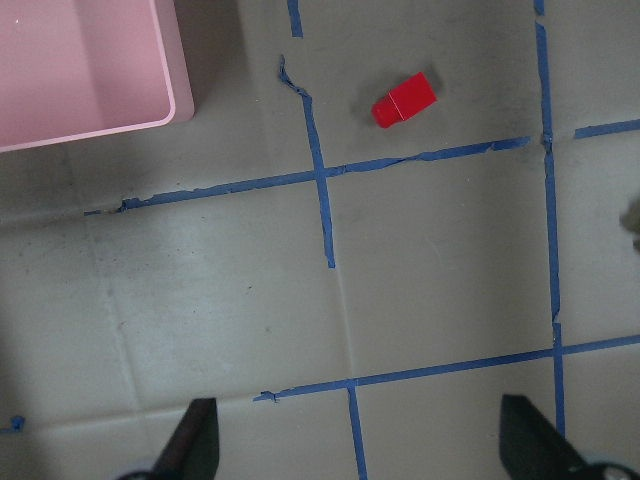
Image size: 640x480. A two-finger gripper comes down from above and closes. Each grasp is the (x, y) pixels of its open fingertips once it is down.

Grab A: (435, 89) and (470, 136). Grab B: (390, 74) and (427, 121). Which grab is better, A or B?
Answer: B

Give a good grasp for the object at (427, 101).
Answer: [[385, 81], [412, 127]]

